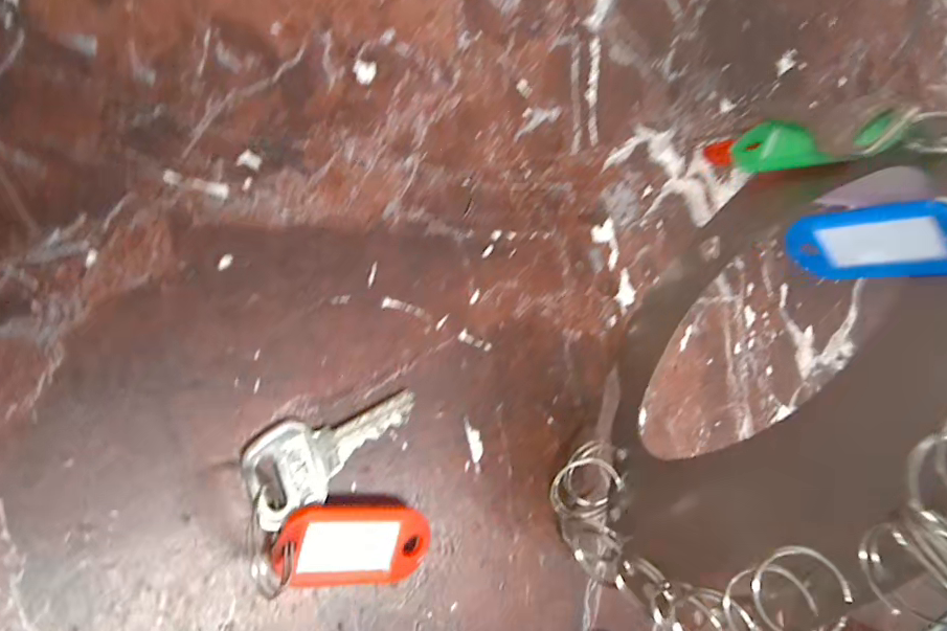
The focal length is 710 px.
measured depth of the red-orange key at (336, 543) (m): 0.198
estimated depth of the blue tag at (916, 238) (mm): 175
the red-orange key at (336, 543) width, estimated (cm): 2.3
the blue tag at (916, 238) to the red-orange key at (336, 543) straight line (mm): 169
